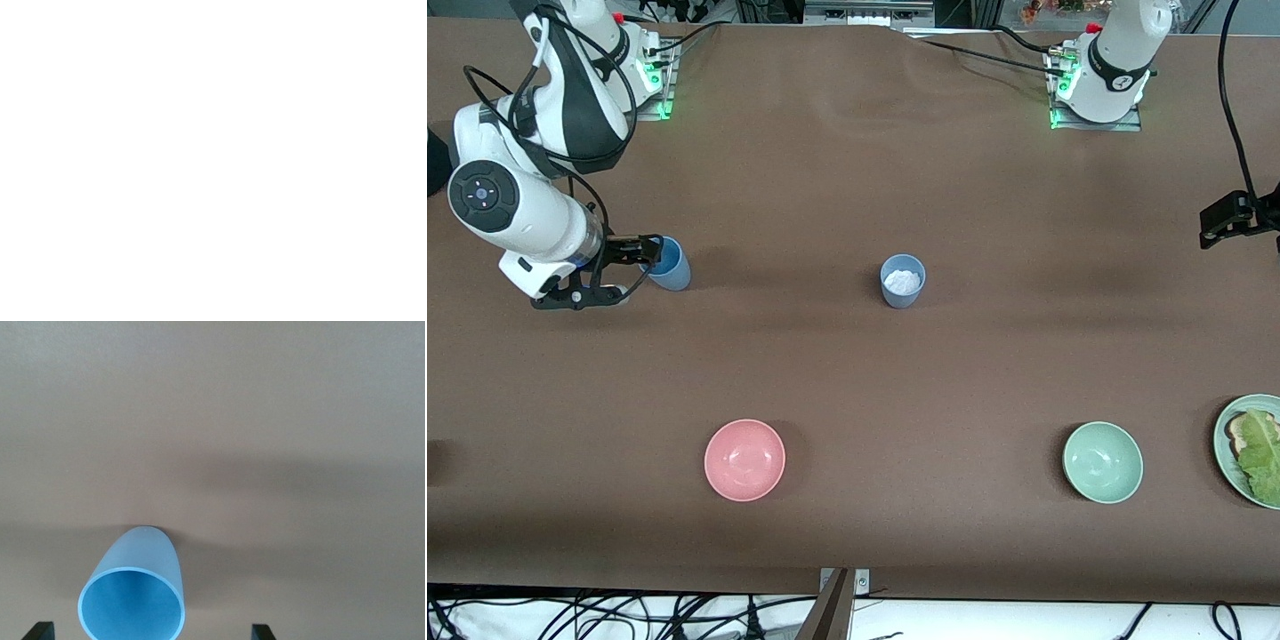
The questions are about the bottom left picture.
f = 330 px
**How far must I translate sideways so my jaws align with the empty blue cup at (132, 600)?**
Left: 3.0 cm

**How far off is the empty blue cup at (132, 600) from whoever took this picture?**
30.9 cm

